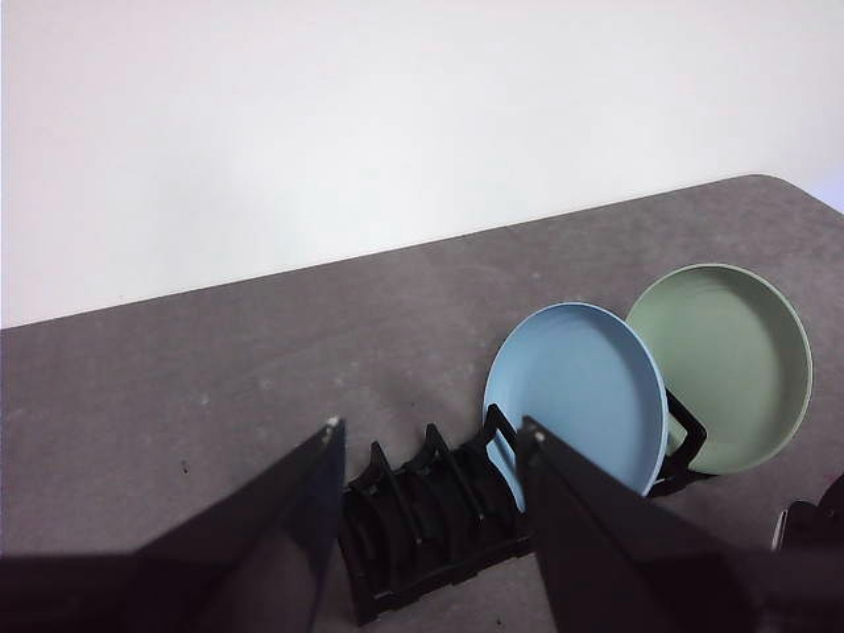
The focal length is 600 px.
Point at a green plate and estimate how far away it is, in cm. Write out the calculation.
Location: (722, 332)
Opposite edges: (690, 267), (772, 454)
Size in the image = √((772 − 690)² + (454 − 267)²) = 204 px
Physical size ≈ 18.7 cm
Depth = focal length × physical size ÷ size in the image = 600 × 18.7 ÷ 204 = 55.0 cm
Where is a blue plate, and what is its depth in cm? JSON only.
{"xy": [572, 369], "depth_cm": 55.1}
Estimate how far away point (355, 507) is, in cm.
54.3
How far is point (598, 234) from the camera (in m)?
0.938
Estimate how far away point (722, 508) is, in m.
0.582
